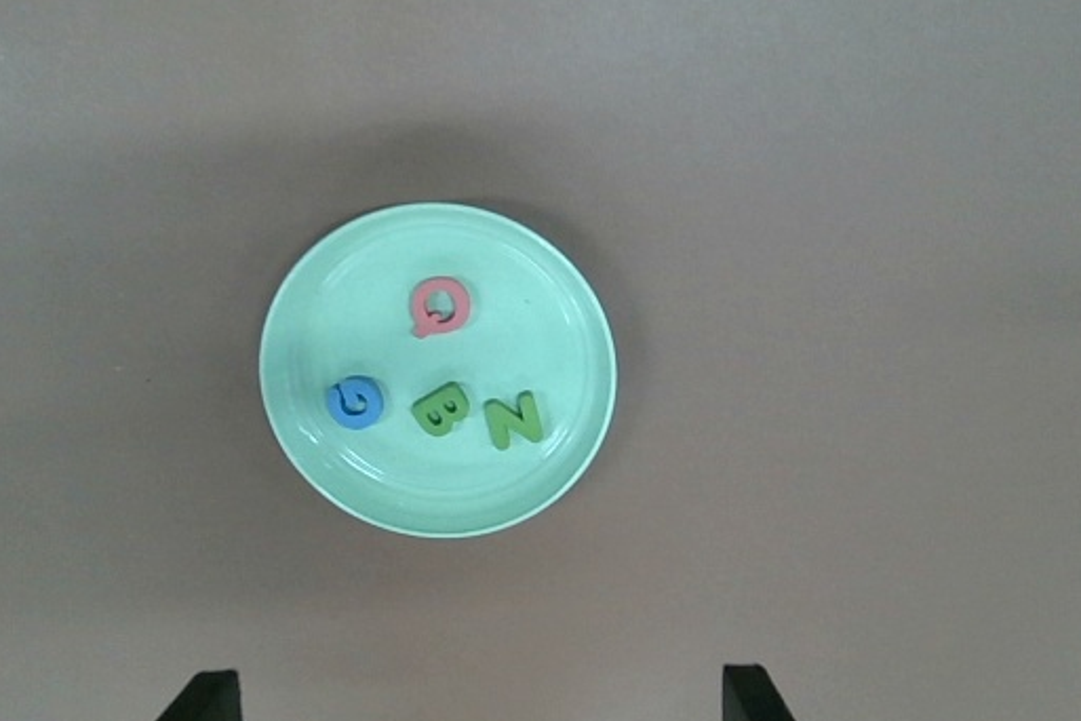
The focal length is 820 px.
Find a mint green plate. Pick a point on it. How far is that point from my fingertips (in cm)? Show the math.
Where the fingertips would meet: at (482, 682), depth ≈ 16.4 cm
Mint green plate: at (420, 475), depth ≈ 49.7 cm
Ahead = object depth - fingertip depth = 49.7 - 16.4 = 33.3 cm
Right of the fingertips ≈ -5.9 cm
Down from the fingertips ≈ -0.5 cm
Distance = sqrt(ahead^2 + right^2 + down^2) = sqrt(33.3^2 + (-5.9)^2 + (-0.5)^2) = 33.8 cm
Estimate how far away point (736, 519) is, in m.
0.52
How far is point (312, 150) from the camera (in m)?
0.43
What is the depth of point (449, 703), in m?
0.57
